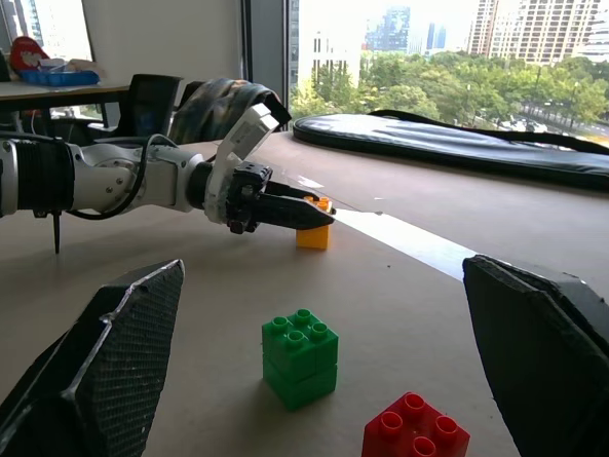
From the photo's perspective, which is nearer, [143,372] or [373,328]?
[143,372]

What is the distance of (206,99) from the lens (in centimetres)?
116.2

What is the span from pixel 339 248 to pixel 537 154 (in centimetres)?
43.0

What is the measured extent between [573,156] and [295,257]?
0.499 m

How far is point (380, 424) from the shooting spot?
0.537 feet

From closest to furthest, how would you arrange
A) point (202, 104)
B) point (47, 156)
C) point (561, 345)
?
point (561, 345) < point (47, 156) < point (202, 104)

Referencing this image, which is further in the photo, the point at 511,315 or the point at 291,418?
the point at 291,418

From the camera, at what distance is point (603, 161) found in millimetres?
590

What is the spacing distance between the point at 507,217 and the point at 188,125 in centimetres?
93.3

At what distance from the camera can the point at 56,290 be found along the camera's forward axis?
0.315m

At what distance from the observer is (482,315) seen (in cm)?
9.1

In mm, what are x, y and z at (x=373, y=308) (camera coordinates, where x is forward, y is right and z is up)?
(306, 50, -60)

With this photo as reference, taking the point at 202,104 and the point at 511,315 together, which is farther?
the point at 202,104

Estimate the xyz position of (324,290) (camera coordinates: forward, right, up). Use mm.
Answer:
(329, 15, -50)

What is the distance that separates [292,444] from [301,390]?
0.088 feet

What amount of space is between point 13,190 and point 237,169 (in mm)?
176

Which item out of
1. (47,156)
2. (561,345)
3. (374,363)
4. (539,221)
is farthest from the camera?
(539,221)

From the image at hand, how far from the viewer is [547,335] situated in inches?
2.74

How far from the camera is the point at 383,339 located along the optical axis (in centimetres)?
27.3

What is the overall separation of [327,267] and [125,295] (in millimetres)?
294

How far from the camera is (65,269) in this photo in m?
0.344

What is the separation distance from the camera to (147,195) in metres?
0.376

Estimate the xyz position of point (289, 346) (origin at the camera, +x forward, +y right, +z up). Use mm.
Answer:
(212, -8, -61)
